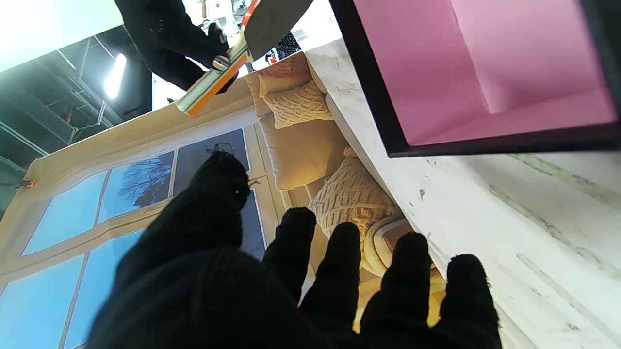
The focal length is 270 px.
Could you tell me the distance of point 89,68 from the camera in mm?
3672

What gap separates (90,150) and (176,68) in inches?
35.61

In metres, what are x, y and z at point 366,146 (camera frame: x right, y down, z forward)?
(0.108, -0.058, 0.499)

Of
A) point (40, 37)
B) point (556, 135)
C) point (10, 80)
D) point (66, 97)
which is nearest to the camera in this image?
point (556, 135)

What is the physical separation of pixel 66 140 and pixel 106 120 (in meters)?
0.68

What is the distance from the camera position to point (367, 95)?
0.16 m

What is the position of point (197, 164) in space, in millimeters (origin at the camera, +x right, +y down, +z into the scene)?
(-315, -36, 749)

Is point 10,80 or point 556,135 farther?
point 10,80

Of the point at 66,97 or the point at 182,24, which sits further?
the point at 66,97

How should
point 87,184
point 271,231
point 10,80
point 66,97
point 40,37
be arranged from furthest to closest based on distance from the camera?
point 66,97
point 10,80
point 40,37
point 87,184
point 271,231

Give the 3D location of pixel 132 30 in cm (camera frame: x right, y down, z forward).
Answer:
(-16.6, -13.8, 24.7)

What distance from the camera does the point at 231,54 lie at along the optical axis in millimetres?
279

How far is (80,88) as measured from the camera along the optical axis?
11.436ft

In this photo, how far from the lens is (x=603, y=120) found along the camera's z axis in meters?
0.06

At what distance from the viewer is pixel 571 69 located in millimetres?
117

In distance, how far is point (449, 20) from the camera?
0.545ft

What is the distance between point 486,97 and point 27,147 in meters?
4.10

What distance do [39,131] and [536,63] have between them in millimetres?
4139

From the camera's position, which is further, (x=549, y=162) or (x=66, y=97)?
(x=66, y=97)

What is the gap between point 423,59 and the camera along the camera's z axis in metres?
0.17

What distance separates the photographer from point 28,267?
0.66 m

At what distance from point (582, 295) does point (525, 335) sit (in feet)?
0.37

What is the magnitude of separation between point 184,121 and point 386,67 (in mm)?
920
